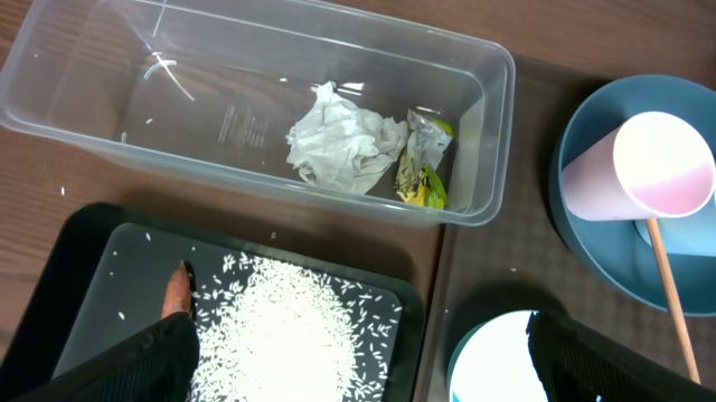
Give the horizontal direction the pink cup near (640, 178) has to move in to be centred in the image.
Answer:
left
If the robot picked up the black tray near (36, 351), which way would it have to carry it in the image to reach the light-blue cup near (687, 232), down or up?
Answer:
up
Pretend the robot grabs the pink cup near (640, 178) and brings it to the black tray near (36, 351). Does the gripper carry it left or right in the frame?
Answer:
left
